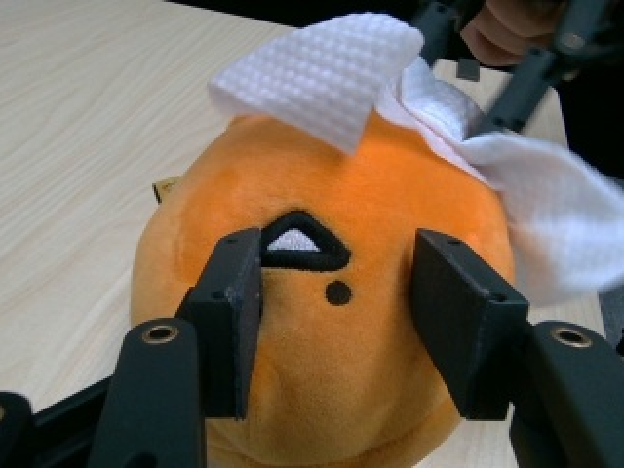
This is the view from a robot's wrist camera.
What's the camera depth reading for point (560, 336), in cm? Roughly is fine. Format: JSON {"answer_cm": 7}
For this image, determine the depth of point (0, 43). (in cm) Roughly is fine. Format: JSON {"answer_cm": 36}
Guess how far point (207, 75) is from the lens. (in cm) Roughly is fine. Format: JSON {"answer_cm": 36}
Now determine: point (75, 428) or point (389, 213), which is farther from the camera? Format: JSON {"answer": "point (389, 213)"}
Tell me the distance from the camera to point (504, 162). (in cm) Roughly is fine. Format: JSON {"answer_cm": 13}
Let me know the depth of point (254, 71). (in cm) Roughly is fine. Format: JSON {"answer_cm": 11}
How long would a straight line from point (504, 162) to point (389, 213) be, in cm? Roughly is fine. Format: JSON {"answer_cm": 5}
If I drew a straight line from point (254, 71) to point (0, 43), how long would it be, in cm? Roughly is fine. Format: JSON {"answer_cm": 39}
